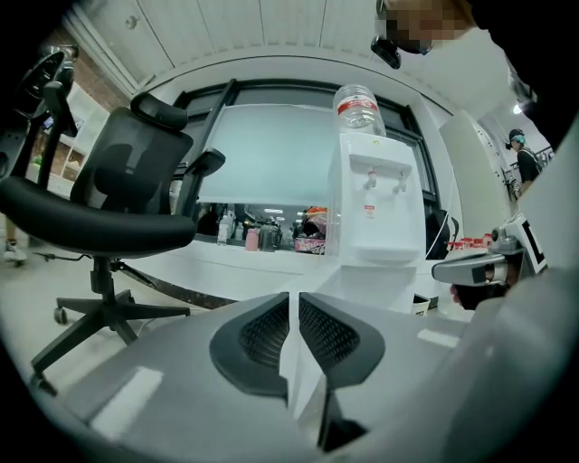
### Figure out whether the bottle at (359, 108) or the point at (325, 122) is nearer the camera.
The bottle at (359, 108).

### What's the distance from my viewpoint to the point at (384, 259) in cm?
32.8 centimeters.

### distance camera the point at (189, 269)
Answer in cm.
68.1 centimeters.

### Compute the depth of the point at (264, 150) in camera coordinates. Answer in cm.
115.0 centimeters.

